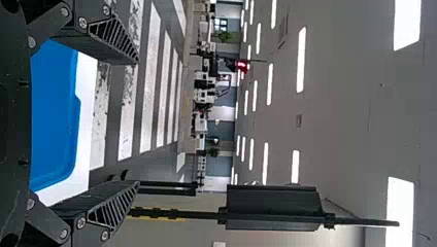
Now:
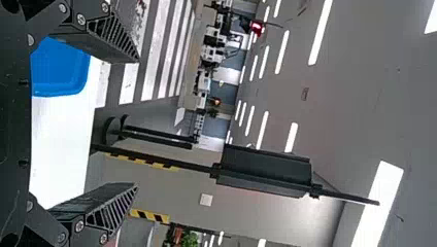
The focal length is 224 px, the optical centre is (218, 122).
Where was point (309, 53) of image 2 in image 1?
[295, 81]
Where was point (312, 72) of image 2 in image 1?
[302, 99]
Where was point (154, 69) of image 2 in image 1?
[149, 121]
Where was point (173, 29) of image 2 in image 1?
[163, 80]
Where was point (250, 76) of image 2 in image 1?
[244, 110]
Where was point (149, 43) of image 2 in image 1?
[142, 98]
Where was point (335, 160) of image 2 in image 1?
[343, 182]
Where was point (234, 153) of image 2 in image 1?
[238, 194]
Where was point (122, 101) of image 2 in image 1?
[120, 157]
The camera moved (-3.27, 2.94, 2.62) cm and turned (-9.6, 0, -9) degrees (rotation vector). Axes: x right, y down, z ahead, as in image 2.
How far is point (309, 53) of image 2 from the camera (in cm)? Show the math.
In image 1: (295, 81)
Lens distortion: small
Corrected for the turn = (295, 81) rotated by (9.6, 0, 9) degrees = (307, 54)
Parallax in x = 307 - 309 = -2 px, too small to triangulate
Depth: about 425.8 cm
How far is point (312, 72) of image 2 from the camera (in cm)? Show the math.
In image 1: (302, 99)
Lens distortion: small
Corrected for the turn = (302, 99) rotated by (9.6, 0, 9) degrees = (310, 74)
Parallax in x = 310 - 312 = -2 px, too small to triangulate
Depth: about 393.8 cm
